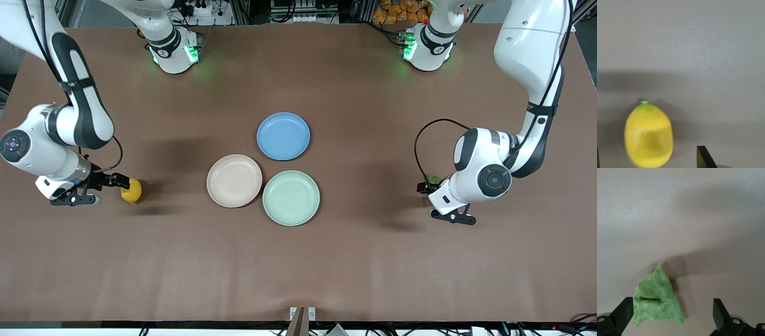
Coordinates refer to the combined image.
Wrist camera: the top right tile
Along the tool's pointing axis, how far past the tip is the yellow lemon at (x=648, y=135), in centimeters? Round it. 4 centimeters
